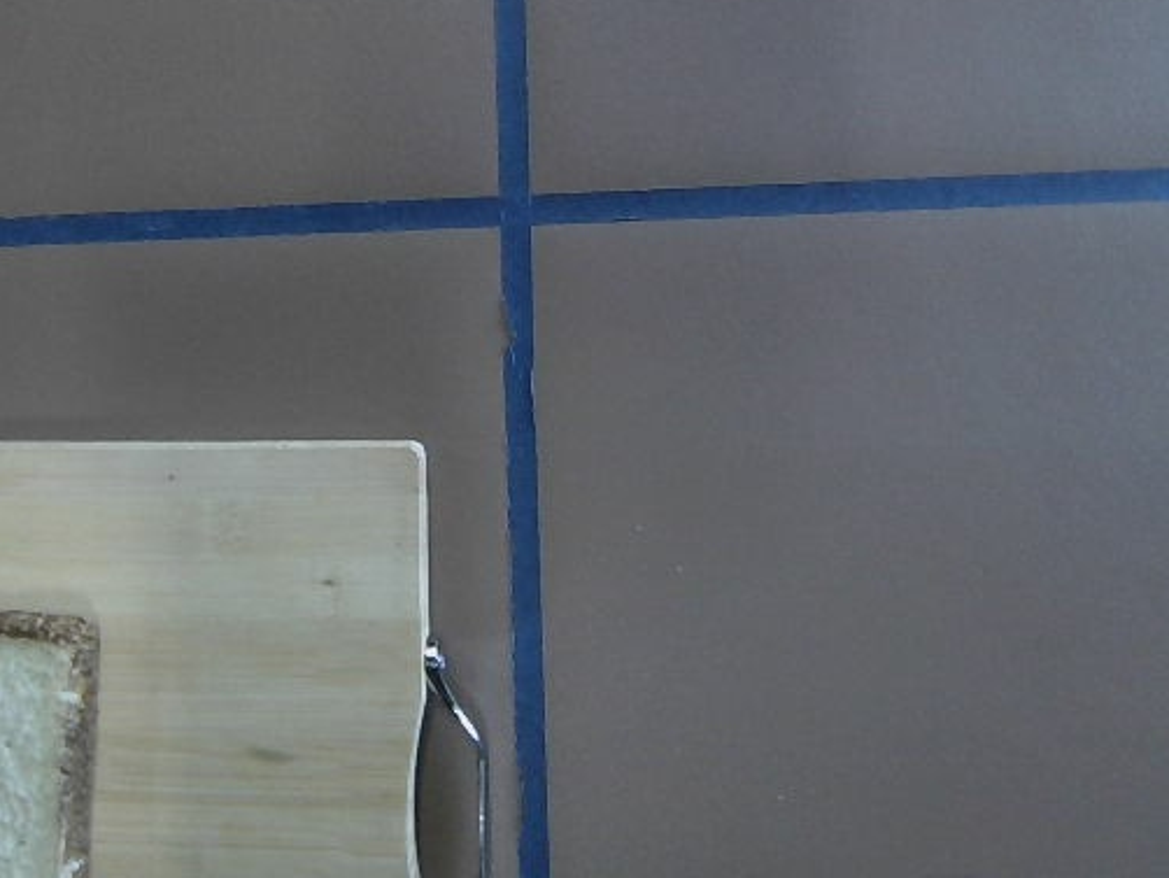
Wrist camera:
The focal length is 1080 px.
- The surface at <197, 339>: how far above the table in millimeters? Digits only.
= 0
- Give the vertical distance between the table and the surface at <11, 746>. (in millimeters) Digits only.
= 24
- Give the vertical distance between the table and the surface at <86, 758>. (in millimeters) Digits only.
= 18
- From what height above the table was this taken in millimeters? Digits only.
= 354
